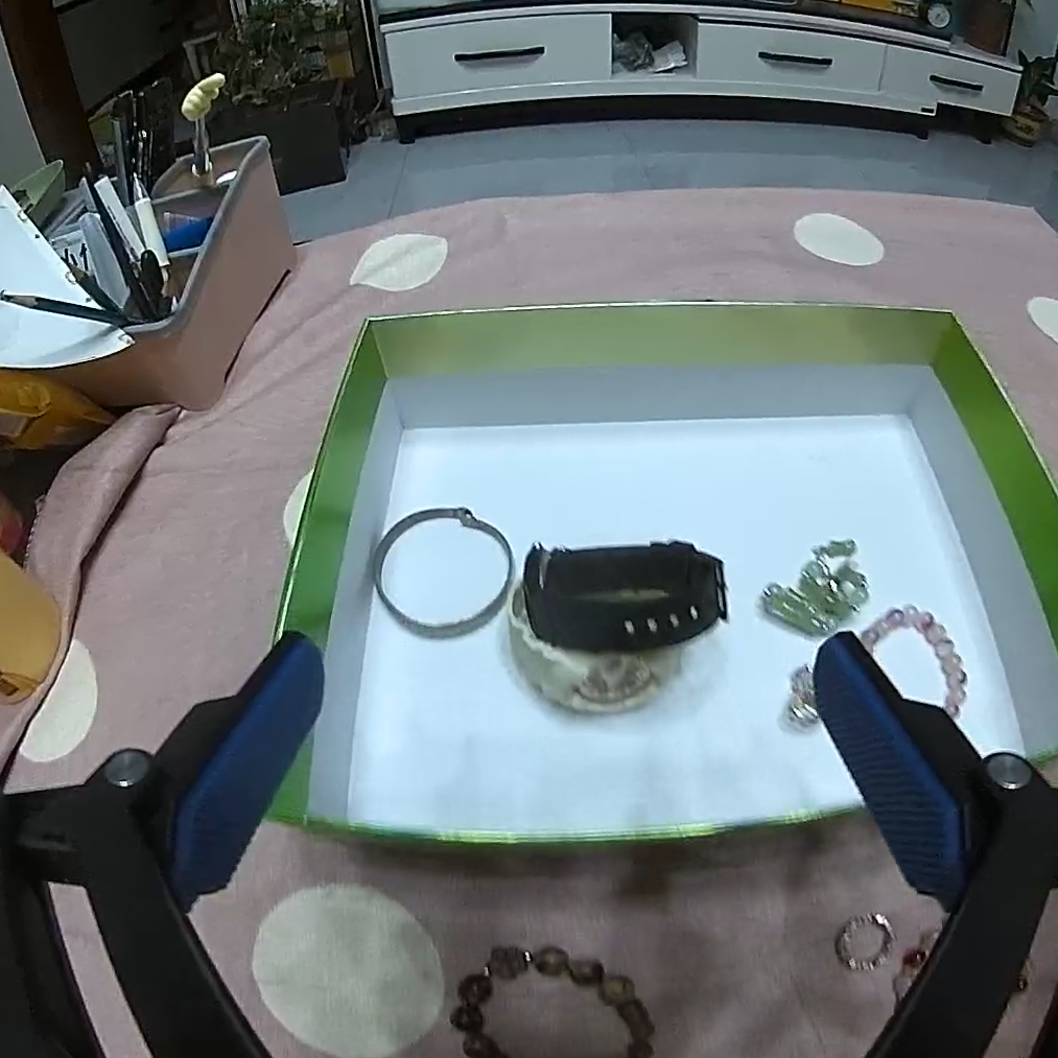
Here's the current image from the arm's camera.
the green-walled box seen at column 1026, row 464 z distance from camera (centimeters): 21.2
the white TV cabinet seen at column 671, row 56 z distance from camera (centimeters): 155.3
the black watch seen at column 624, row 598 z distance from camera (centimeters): 19.5
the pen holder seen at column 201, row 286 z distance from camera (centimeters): 31.6
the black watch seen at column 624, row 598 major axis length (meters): 0.068
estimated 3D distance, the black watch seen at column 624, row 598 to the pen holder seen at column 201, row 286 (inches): 11.6
